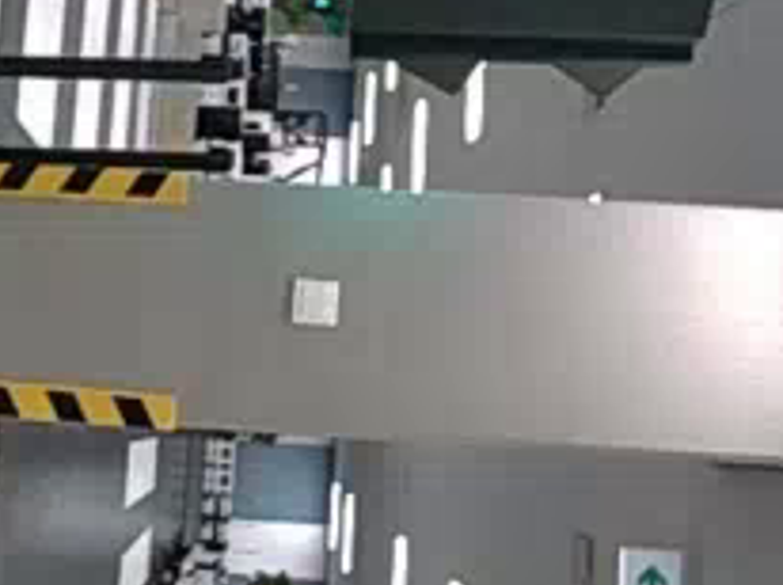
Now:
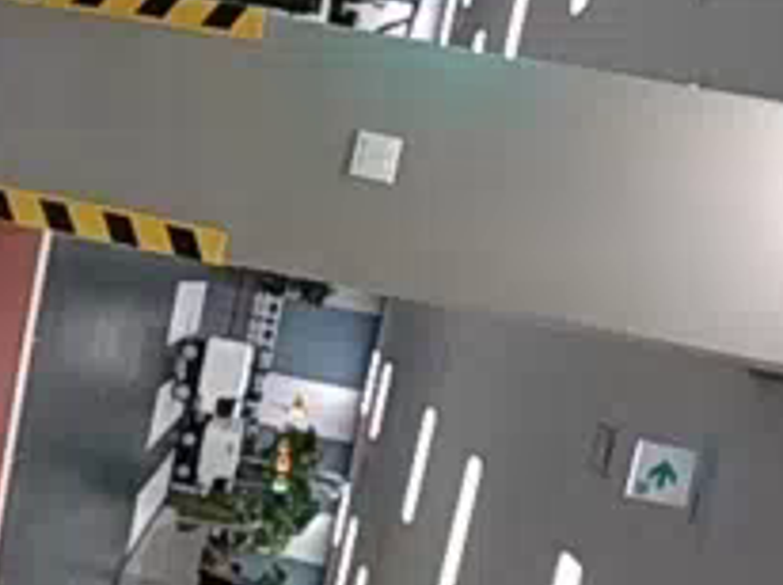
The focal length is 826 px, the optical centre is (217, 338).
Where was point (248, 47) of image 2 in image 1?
[174, 211]
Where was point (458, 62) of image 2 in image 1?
[381, 203]
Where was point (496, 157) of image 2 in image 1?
[432, 289]
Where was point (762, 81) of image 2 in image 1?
[658, 185]
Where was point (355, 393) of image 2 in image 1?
[321, 528]
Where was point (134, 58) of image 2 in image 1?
[65, 235]
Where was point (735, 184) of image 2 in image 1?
[664, 286]
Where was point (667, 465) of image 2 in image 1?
[654, 570]
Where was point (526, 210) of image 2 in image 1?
[471, 336]
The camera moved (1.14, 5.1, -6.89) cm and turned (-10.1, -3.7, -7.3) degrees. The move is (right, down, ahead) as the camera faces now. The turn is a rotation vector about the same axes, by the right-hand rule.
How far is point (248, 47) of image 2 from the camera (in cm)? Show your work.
In image 1: (174, 211)
Lens distortion: small
With the camera's turn undone = (174, 211) rotated by (10.1, 3.7, 7.3) degrees = (253, 55)
Shift in y = 55 − 47 = 8 px, too small to triangulate
Depth ≈ 224.6 cm
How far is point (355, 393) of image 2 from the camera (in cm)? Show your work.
In image 1: (321, 528)
Lens distortion: small
With the camera's turn undone = (321, 528) rotated by (10.1, 3.7, 7.3) degrees = (357, 395)
Shift in x = 357 − 355 = 2 px, too small to triangulate
Depth ≈ 1458.2 cm
